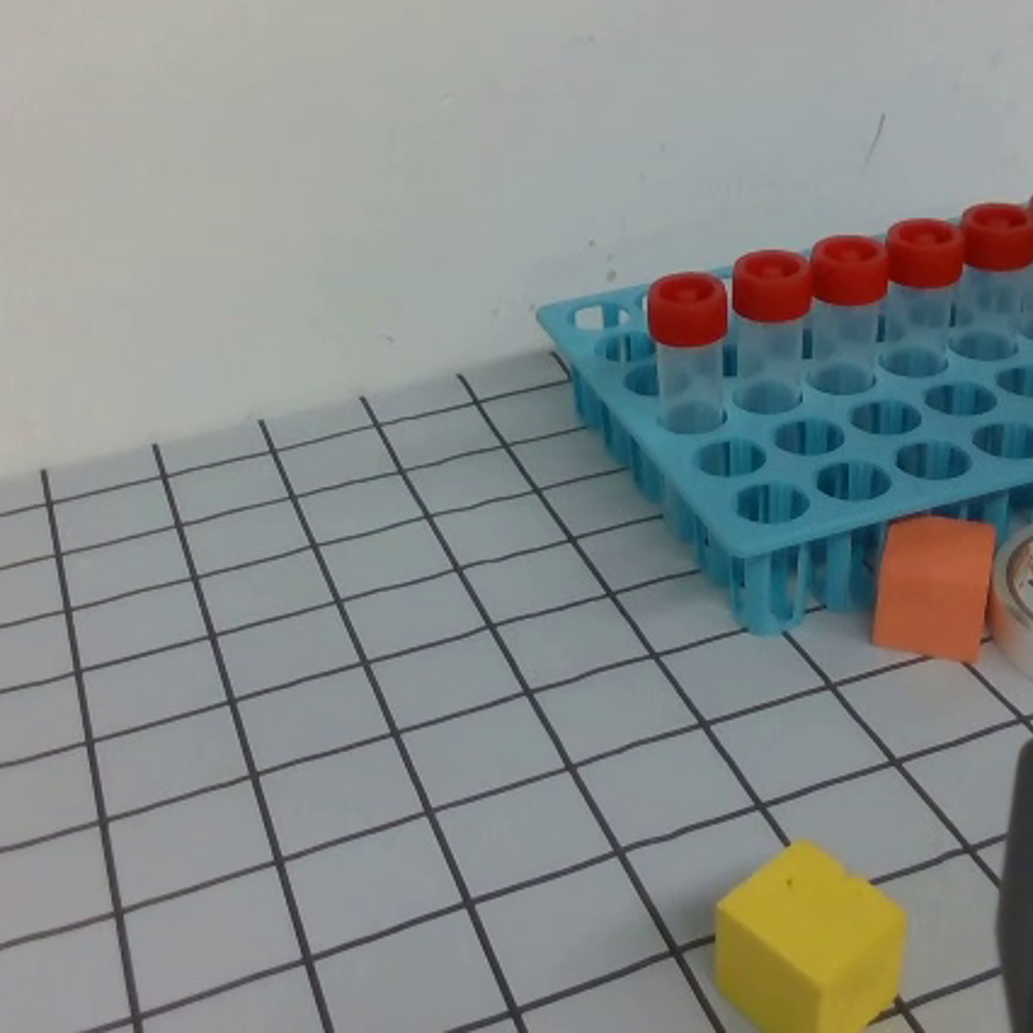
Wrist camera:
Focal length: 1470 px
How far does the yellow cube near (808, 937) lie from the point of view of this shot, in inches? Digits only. 14.2
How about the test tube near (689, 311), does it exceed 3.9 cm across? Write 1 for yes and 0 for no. 0
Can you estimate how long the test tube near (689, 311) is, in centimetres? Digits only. 5.7
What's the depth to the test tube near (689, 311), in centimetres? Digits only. 51.7
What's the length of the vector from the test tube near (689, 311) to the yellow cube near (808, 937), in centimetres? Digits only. 23.0
